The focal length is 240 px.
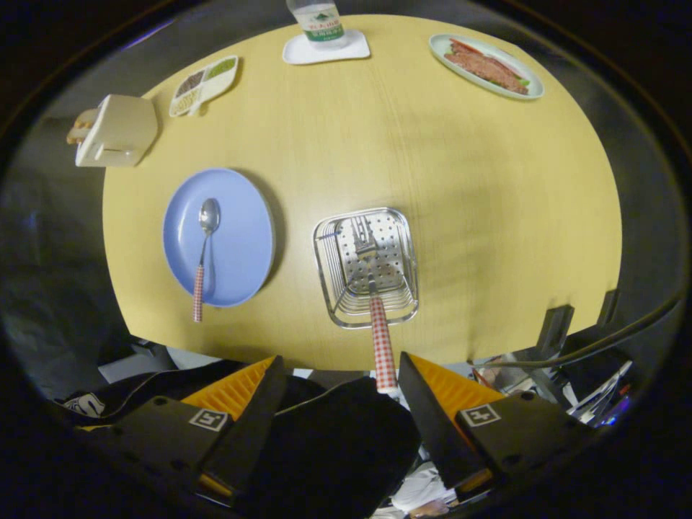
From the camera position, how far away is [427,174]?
0.251m

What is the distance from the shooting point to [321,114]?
0.256m

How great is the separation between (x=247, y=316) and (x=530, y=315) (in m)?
0.412

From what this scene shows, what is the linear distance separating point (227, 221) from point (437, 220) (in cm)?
27.3

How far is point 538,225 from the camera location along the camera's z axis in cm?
23.4

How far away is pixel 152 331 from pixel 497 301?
2.161 ft

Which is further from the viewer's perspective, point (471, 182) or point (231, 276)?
point (231, 276)

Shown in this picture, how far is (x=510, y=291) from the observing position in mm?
252

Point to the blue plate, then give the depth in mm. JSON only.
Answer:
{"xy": [247, 238], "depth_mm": 291}

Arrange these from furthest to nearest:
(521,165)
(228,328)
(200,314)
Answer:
(228,328) > (200,314) > (521,165)

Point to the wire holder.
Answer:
(326, 259)

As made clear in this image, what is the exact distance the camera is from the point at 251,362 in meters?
0.327

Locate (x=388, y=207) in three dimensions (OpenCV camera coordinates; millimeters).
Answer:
(45, -63, 243)

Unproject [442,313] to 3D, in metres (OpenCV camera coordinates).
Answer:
(0.120, 0.076, 0.271)

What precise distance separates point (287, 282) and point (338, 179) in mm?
161

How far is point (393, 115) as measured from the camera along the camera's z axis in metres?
0.243

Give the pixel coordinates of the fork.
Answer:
(375, 302)

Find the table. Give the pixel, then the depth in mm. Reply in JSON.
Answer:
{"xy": [491, 181], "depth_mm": 238}

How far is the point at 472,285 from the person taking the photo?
0.854ft

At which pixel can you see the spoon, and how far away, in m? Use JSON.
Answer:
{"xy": [204, 252], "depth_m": 0.303}

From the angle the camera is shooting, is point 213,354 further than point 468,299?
Yes

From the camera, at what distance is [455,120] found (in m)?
0.230
